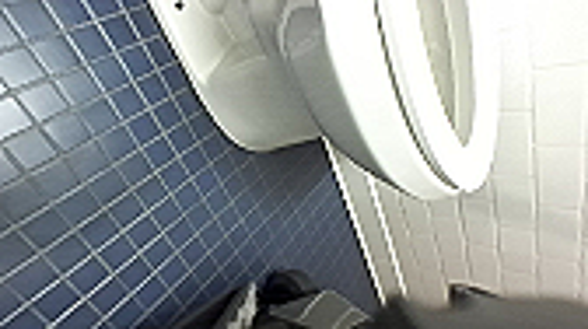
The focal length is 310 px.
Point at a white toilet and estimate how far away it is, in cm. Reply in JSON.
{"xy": [365, 75], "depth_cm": 32.7}
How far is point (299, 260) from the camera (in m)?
0.847
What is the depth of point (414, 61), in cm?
32.5
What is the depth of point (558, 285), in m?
0.745
